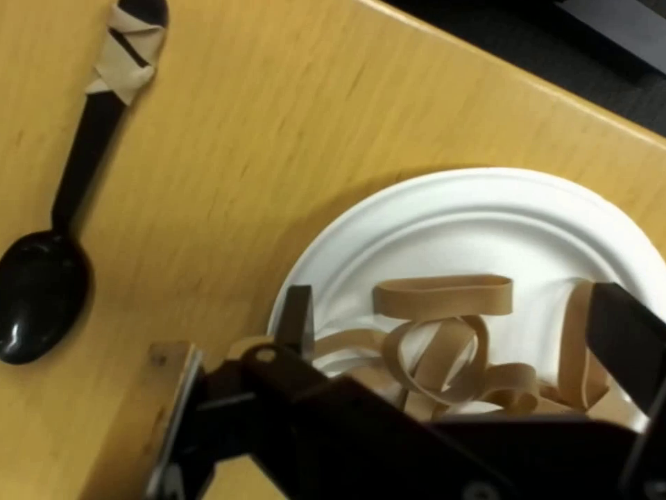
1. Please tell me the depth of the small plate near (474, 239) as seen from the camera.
The estimated depth of the small plate near (474, 239) from the camera is 204 millimetres.
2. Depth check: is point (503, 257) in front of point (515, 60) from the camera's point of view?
Yes
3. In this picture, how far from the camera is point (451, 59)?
Point (451, 59) has a depth from the camera of 187 millimetres.
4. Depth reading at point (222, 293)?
Seen from the camera, point (222, 293) lies at a depth of 220 millimetres.
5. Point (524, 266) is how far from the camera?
Relative to the camera, point (524, 266) sits at a depth of 206 millimetres.
